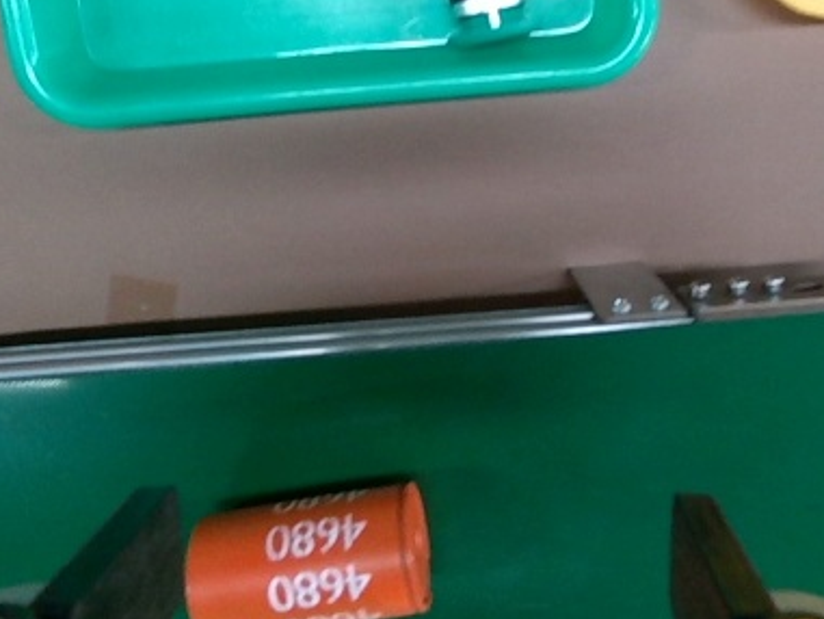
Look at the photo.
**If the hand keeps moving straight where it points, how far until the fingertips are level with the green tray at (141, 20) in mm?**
~194mm

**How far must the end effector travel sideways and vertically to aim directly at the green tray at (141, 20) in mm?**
left by 130mm / up by 116mm

